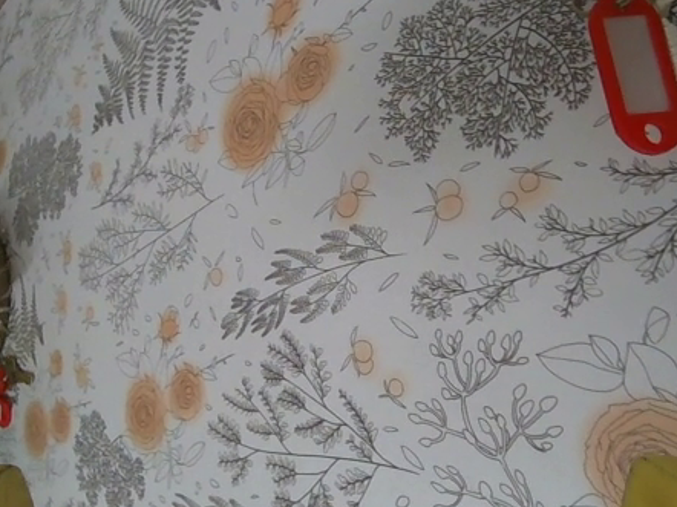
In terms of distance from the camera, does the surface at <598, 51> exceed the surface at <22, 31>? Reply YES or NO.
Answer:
NO
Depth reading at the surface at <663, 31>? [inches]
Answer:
6.8
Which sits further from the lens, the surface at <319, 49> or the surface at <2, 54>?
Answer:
surface at <2, 54>
